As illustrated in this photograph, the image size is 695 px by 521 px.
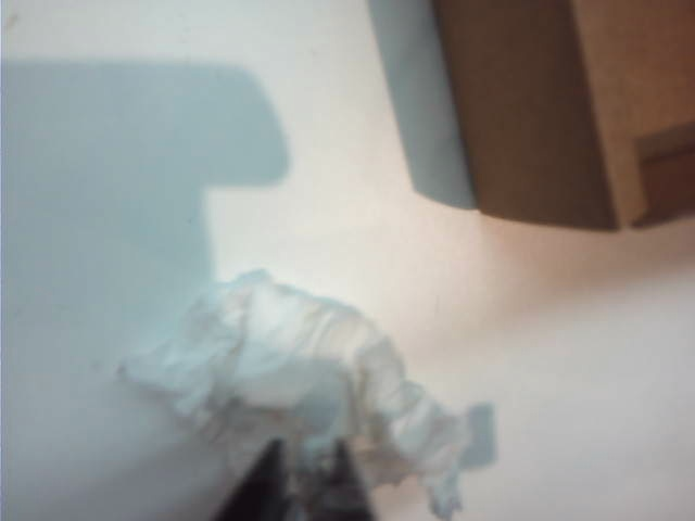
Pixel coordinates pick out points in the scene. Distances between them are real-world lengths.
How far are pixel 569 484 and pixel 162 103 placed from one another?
155 millimetres

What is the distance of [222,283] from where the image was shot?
129 millimetres

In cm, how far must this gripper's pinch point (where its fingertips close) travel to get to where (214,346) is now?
4.9

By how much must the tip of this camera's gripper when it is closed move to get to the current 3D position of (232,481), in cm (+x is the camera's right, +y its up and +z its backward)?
(-2.5, -2.3, -4.3)

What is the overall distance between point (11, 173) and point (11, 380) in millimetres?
53

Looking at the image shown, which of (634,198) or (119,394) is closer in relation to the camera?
(634,198)

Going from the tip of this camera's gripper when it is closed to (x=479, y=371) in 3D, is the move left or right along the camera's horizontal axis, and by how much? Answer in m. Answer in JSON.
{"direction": "right", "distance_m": 0.044}

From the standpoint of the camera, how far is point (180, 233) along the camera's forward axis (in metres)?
0.126

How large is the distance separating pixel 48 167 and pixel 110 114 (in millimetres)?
20

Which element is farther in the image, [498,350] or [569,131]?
[498,350]

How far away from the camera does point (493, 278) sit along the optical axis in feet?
0.444

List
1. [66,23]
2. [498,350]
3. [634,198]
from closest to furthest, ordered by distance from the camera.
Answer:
[634,198], [66,23], [498,350]

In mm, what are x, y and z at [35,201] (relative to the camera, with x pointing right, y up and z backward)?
(-79, 15, -122)

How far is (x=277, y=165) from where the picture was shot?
12.5cm

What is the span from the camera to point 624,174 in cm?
6.8

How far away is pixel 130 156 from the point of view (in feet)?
0.400

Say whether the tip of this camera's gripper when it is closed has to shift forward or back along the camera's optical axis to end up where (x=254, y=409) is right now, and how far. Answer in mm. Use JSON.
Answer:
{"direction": "forward", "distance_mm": 36}

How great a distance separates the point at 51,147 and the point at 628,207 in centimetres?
12.5

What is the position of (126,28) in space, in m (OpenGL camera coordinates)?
(-0.055, 0.055, -0.117)

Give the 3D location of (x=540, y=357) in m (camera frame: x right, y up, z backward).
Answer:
(0.052, -0.027, -0.140)

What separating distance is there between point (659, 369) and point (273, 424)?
0.112 meters

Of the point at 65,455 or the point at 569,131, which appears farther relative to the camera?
the point at 65,455

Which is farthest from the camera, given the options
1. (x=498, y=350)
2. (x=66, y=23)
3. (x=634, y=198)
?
(x=498, y=350)

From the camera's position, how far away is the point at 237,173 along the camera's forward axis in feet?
0.410

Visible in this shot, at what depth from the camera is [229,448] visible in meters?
0.135

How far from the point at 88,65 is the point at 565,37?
0.349ft

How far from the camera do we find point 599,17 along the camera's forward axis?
0.214 ft
